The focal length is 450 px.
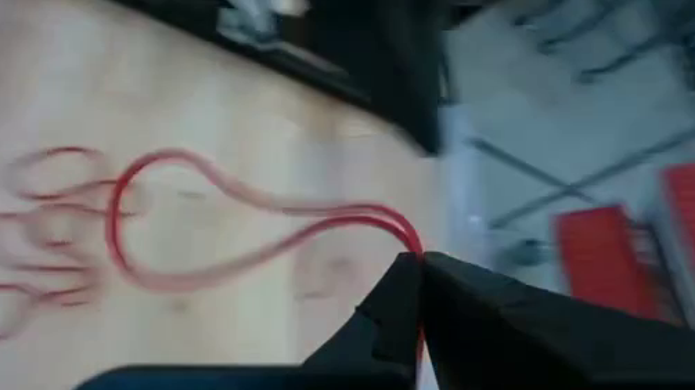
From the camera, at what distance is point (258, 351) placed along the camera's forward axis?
36.6cm

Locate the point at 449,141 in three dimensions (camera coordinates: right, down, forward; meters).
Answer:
(0.041, -0.022, 0.180)

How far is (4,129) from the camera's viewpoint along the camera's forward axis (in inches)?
12.91

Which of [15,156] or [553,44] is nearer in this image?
[15,156]

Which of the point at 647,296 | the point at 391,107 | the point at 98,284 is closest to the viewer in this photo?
the point at 391,107

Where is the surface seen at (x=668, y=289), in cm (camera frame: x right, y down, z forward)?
(81.6, 24.2, 108.9)

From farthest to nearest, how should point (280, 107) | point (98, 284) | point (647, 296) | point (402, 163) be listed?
point (647, 296) > point (402, 163) > point (280, 107) > point (98, 284)

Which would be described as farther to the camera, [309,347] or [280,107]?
[280,107]

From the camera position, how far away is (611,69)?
349.4 cm

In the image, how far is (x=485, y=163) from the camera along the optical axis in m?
2.063

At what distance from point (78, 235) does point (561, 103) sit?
3.162m

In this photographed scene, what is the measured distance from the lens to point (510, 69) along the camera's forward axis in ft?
8.779

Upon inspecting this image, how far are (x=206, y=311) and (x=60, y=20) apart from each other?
27.1 cm

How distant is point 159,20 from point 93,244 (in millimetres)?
232

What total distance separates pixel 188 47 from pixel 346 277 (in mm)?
274

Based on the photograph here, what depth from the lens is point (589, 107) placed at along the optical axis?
3.251 metres

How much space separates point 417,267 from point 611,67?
414.0 cm

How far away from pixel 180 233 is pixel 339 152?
206 millimetres

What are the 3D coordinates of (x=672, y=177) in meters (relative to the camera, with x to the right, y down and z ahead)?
(0.861, -0.046, 1.134)

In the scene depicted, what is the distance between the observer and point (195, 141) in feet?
1.347

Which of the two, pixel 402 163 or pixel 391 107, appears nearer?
pixel 391 107

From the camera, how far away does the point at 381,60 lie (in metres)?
0.181

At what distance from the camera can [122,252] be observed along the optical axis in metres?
0.339
